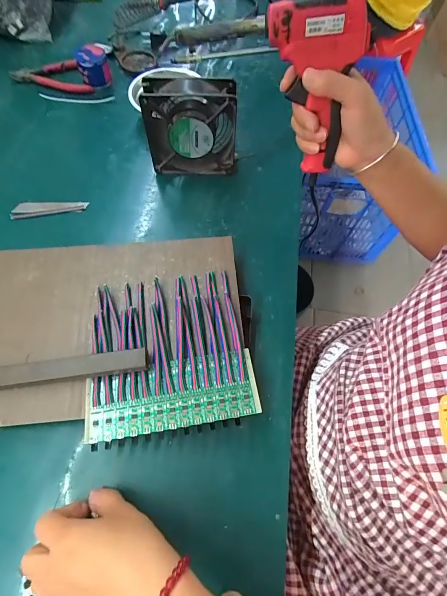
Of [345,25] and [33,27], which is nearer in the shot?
[345,25]

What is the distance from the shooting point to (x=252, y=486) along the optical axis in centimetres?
31.0

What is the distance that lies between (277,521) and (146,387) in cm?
17.4

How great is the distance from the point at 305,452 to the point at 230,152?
413 millimetres

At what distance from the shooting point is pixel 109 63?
0.592 m

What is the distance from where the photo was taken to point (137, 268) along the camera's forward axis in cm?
37.9

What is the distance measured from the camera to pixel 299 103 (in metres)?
0.328

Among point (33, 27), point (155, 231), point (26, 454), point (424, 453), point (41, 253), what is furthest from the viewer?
point (33, 27)

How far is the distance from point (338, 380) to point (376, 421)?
7.3cm

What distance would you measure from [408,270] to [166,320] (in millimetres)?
1057

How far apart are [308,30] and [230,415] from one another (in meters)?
0.357

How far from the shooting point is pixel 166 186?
488 mm

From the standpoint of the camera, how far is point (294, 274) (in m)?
0.433

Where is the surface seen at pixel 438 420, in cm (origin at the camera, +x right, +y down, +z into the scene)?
(14.2, 8.0, 21.1)

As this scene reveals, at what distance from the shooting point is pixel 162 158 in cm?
46.9

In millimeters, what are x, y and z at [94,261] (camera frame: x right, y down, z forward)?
(-155, -44, 384)

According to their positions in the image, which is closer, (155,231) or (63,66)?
(155,231)

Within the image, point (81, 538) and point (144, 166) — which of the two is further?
point (144, 166)

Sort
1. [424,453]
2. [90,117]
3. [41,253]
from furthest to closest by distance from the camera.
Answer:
[90,117]
[41,253]
[424,453]

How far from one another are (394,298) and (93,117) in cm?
107.8

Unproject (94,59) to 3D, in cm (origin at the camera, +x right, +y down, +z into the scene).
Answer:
(-21.7, -40.1, 54.1)

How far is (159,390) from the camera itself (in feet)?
1.038

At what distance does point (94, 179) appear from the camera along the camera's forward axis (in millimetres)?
486
